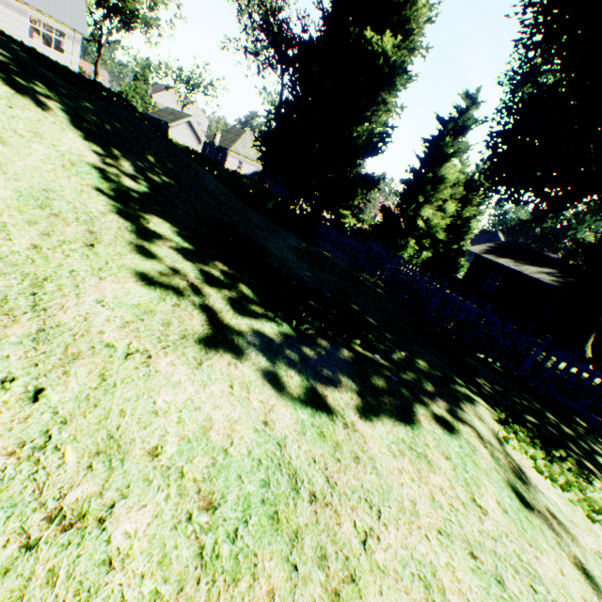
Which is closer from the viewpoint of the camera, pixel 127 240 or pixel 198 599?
pixel 198 599

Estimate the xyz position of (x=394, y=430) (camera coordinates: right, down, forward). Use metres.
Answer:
(0.77, 1.07, 2.49)

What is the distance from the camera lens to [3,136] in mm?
3029

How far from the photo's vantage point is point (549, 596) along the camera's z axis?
1704 millimetres

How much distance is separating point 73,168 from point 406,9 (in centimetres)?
3087

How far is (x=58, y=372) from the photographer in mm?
1429

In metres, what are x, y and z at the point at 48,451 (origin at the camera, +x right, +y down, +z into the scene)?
(-0.96, 0.57, 1.15)

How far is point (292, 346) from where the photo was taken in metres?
2.84

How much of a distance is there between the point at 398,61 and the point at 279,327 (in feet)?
103

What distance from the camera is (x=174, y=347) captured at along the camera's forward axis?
194cm

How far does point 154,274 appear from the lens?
2.57 metres

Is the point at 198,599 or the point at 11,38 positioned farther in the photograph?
the point at 11,38

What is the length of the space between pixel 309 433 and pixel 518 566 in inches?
56.6

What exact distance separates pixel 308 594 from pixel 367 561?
38 centimetres

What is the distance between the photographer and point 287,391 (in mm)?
2217

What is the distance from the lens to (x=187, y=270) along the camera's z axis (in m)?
2.94

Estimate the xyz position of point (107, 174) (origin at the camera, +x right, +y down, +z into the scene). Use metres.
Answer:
(-2.51, -1.64, 3.91)

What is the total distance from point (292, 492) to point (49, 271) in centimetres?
208

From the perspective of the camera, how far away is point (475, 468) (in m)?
2.46

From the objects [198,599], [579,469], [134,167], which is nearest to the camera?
[198,599]

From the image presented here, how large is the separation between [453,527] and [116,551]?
1.87 metres

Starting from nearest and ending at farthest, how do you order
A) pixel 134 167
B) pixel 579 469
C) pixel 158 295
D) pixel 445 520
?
1. pixel 445 520
2. pixel 158 295
3. pixel 579 469
4. pixel 134 167
